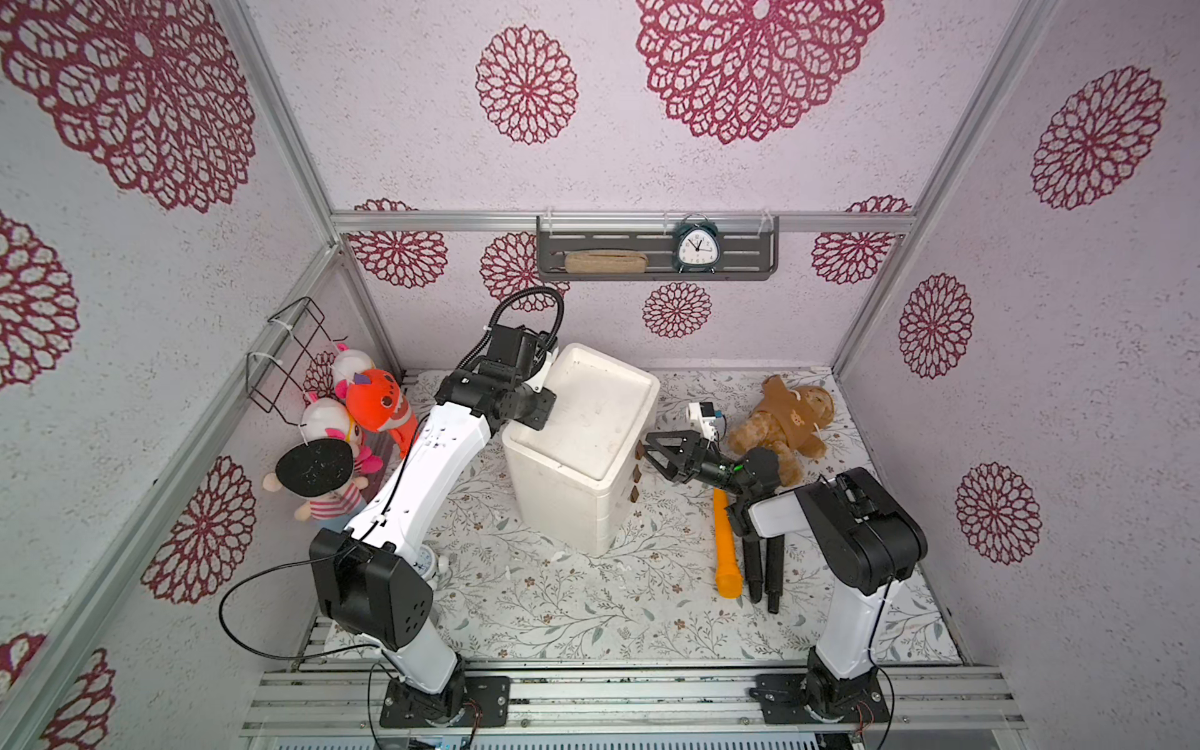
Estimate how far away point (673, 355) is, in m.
1.258
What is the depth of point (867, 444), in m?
1.151
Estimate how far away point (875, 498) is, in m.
0.558
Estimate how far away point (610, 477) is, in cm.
74.3
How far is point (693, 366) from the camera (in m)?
1.281
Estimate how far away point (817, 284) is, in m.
1.085
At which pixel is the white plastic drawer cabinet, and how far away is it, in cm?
(574, 478), 73.4 cm
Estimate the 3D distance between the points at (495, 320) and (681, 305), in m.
0.639
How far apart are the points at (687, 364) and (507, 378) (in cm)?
77.4
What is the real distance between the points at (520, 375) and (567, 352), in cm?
27.1
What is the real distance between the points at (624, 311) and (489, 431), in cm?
67.5
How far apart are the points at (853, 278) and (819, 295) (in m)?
0.079
